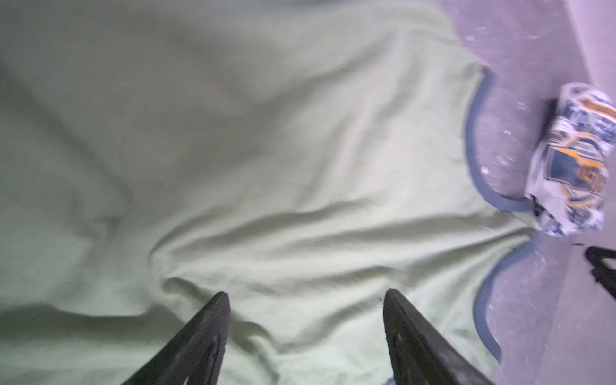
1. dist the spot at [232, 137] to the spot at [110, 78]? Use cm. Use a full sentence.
A string stretched from the spot at [232, 137] to the spot at [110, 78] would measure 6.6 cm.
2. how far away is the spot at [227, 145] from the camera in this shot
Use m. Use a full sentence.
The spot at [227, 145] sits 0.144 m from the camera.
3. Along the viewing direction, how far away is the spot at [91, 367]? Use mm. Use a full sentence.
The spot at [91, 367] is at a depth of 124 mm.
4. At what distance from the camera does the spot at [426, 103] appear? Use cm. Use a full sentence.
In camera coordinates, the spot at [426, 103] has a depth of 22.2 cm.
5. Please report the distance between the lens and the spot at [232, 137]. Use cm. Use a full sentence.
The spot at [232, 137] sits 14.5 cm from the camera.
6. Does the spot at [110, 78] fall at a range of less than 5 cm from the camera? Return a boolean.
false
